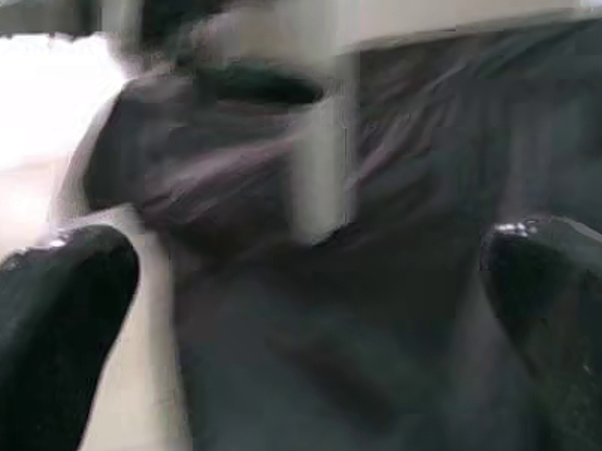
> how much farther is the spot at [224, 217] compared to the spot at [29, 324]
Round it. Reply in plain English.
About 0.37 m.
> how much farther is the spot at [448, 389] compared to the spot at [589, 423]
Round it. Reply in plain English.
About 0.23 m.
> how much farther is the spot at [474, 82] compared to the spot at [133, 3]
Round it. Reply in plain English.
About 0.32 m.
